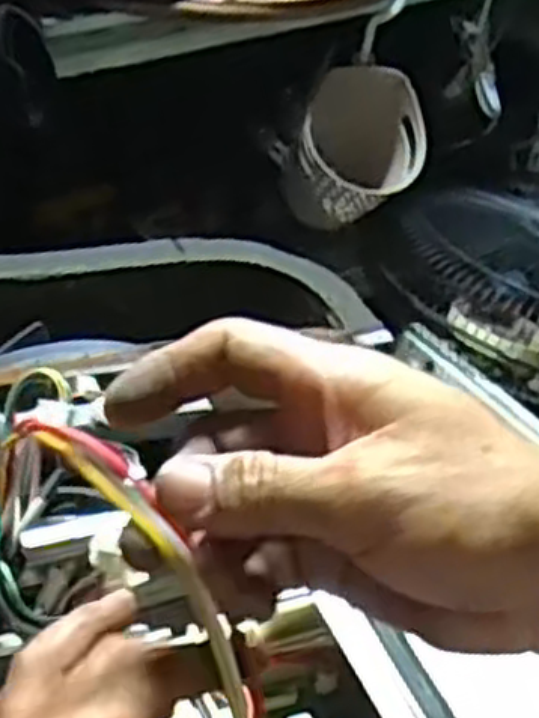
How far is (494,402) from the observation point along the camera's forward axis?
1.149 m

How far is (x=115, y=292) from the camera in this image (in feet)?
2.346

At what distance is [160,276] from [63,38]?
31.7 centimetres

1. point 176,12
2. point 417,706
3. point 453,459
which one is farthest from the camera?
point 176,12

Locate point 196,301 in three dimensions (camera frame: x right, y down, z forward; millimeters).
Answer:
(-51, -38, 733)

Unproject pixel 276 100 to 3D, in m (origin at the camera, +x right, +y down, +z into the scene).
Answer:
(0.007, -0.319, 1.352)

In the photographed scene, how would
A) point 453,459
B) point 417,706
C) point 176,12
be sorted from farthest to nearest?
point 176,12, point 417,706, point 453,459

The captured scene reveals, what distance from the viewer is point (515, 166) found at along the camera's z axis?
61.06 inches

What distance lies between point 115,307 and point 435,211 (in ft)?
2.156

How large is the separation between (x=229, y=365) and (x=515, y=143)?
1.293m

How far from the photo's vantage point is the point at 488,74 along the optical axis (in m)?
1.272

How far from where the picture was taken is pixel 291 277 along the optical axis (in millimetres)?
724

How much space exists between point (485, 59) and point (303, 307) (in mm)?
667

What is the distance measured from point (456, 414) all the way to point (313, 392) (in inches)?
1.72

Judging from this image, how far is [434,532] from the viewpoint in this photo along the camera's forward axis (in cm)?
26.9

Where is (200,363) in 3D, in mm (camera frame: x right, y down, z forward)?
(-22, 2, 327)

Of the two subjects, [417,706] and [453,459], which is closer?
[453,459]

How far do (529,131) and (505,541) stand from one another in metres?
1.314

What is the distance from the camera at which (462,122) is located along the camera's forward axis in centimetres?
132.3

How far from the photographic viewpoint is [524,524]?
27.5 centimetres

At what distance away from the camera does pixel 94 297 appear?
0.710m

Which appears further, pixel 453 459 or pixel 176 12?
pixel 176 12
